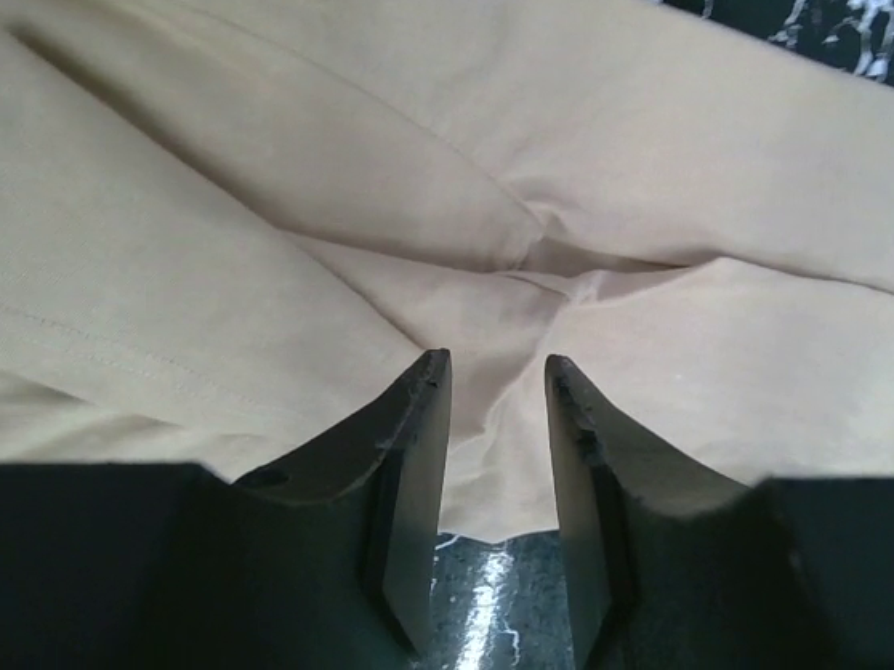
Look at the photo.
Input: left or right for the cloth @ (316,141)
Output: left
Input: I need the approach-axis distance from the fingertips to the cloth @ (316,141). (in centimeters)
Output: Roughly 7.3cm.
